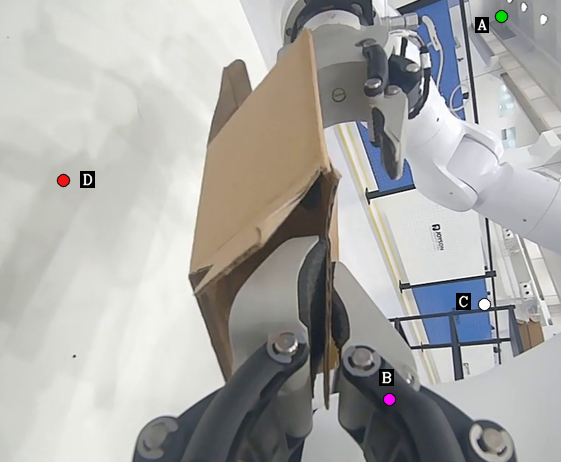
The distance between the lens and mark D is 0.27 m.
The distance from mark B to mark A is 8.09 m.
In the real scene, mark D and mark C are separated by 4.06 m, point to point.
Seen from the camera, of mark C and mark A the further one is mark A.
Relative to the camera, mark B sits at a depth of 0.07 m.
